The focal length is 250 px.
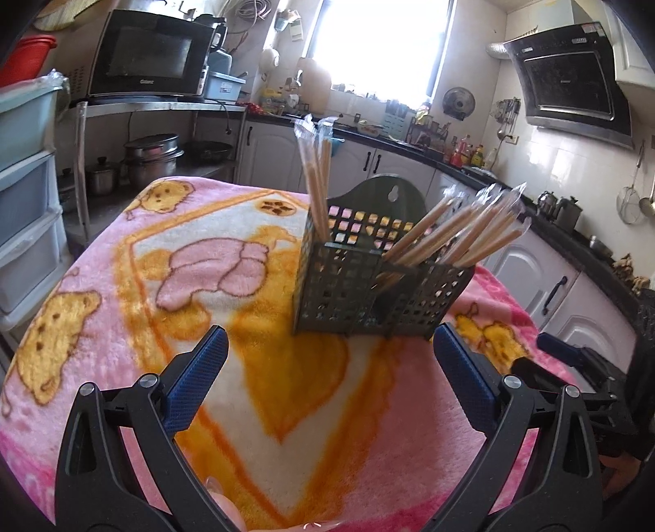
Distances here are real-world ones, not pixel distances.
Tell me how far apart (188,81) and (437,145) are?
5.950ft

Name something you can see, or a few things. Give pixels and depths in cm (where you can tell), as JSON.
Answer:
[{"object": "pink cartoon blanket", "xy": [205, 287], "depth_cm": 27.2}, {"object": "dark grey slotted utensil holder", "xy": [369, 287], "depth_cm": 23.1}, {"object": "range hood", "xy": [573, 78]}]

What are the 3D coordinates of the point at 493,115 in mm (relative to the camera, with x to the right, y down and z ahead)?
(1416, -1240, 1535)

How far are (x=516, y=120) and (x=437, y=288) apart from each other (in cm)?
197.3

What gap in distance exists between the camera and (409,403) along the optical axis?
0.673 feet

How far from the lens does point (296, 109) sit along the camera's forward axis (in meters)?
1.642

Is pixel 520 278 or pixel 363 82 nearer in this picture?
pixel 520 278

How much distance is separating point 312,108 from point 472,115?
1366mm

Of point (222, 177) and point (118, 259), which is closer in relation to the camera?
point (118, 259)

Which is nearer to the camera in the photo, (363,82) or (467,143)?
(467,143)

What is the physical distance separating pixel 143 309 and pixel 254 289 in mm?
137

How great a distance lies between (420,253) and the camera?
0.206 metres

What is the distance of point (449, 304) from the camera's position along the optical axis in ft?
0.861

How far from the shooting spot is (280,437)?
0.155 m

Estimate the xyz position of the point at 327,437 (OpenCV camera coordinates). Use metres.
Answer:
(0.001, 0.139, 0.164)

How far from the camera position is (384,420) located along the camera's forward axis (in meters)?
0.186

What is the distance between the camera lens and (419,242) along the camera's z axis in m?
0.198

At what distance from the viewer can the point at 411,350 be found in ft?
0.876
